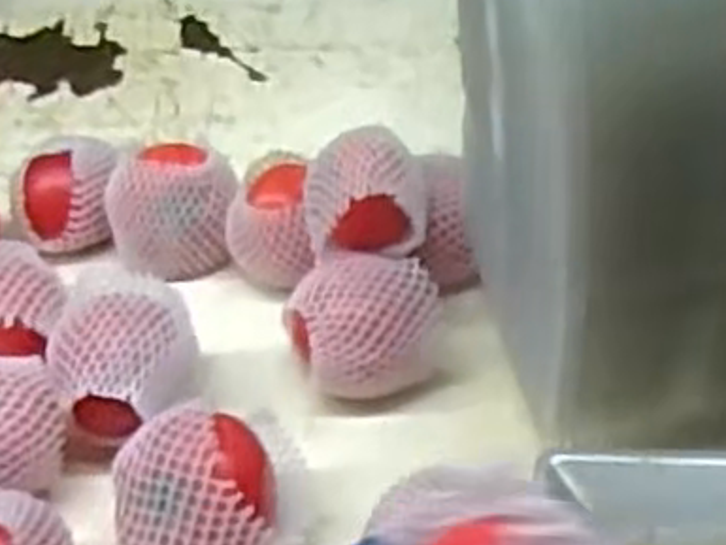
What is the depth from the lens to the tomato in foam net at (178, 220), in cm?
82.4
